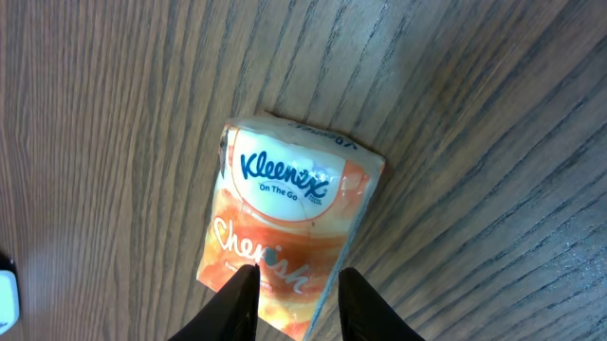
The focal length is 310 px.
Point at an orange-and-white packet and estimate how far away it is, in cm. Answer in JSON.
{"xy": [298, 176], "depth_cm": 9.4}
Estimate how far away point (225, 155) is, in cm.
10.2
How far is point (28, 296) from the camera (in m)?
0.268
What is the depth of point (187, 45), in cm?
12.4
